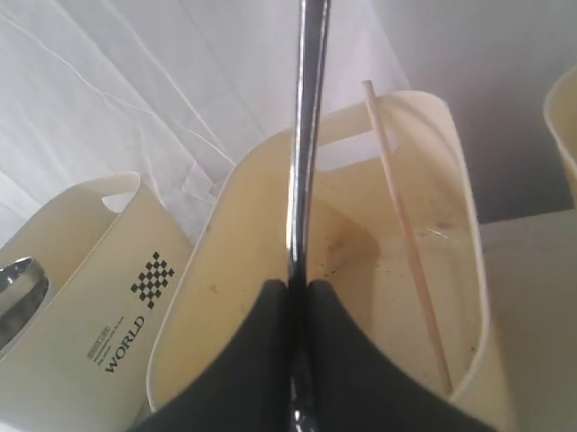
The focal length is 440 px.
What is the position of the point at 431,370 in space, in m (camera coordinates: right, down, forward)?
(0.101, 0.123, 0.317)

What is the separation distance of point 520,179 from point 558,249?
72 millimetres

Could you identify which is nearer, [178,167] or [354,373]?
[354,373]

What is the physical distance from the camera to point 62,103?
20.21 inches

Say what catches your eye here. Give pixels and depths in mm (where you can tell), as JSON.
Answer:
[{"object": "triangle bin", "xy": [226, 207], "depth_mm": 333}, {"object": "spoon", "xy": [306, 135]}]

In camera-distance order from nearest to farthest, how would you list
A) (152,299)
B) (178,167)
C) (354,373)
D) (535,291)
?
(354,373), (535,291), (152,299), (178,167)

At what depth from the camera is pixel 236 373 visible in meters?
0.076

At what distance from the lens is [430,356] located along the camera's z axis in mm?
325

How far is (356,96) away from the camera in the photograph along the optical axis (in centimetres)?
38.9

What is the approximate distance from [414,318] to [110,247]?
264 mm

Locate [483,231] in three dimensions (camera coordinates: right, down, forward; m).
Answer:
(0.177, 0.032, 0.404)

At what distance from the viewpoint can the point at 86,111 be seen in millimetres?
512

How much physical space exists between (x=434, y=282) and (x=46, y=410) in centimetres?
32.3

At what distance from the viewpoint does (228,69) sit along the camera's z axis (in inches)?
16.63

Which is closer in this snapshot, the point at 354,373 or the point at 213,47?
the point at 354,373

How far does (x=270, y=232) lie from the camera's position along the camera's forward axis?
14.80 inches

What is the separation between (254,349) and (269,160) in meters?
0.297

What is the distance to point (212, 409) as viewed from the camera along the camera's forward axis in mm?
65
